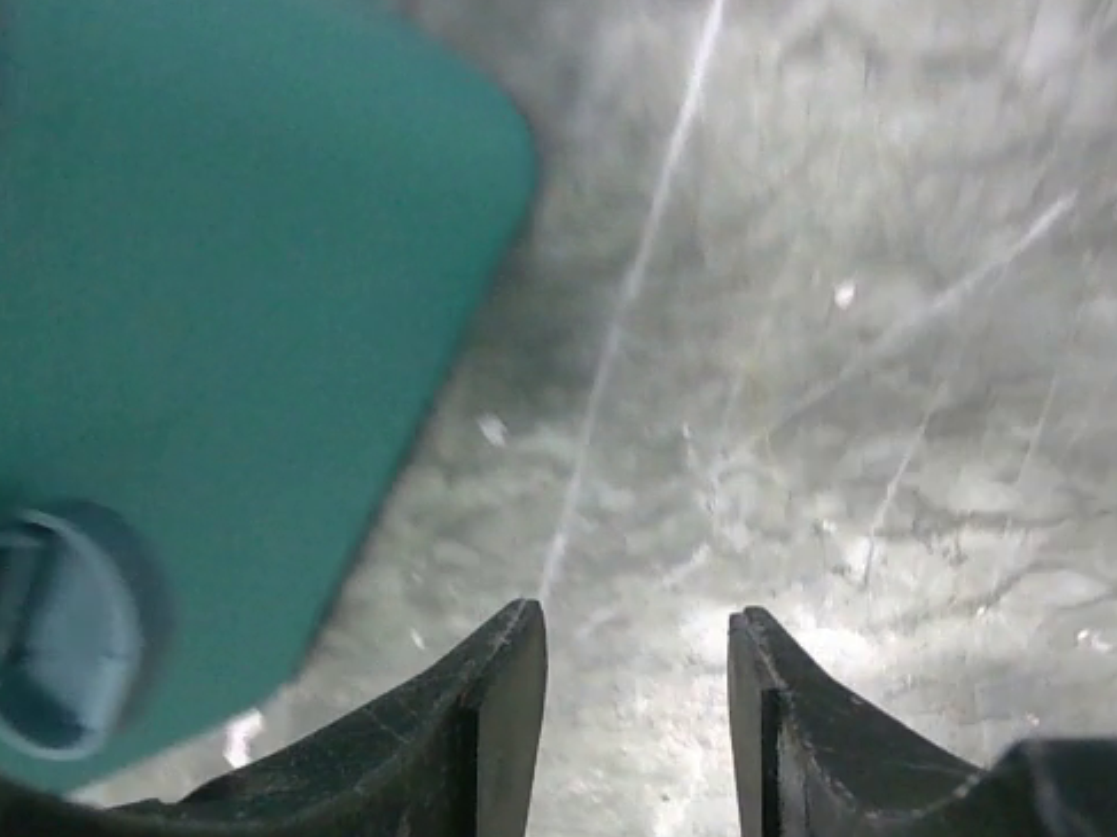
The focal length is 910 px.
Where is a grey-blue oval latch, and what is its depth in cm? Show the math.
Pixel: (60, 615)
Opposite edges: (35, 511), (81, 754)
Apparent span = √((81 − 35)² + (754 − 511)²) = 247 px
Actual span ≈ 4.3 cm
Distance from the camera = focal length × actual span / apparent span = 910 × 4.3 / 247 = 15.8 cm
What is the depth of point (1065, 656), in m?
0.18
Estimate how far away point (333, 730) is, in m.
0.09
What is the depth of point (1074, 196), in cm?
17.0
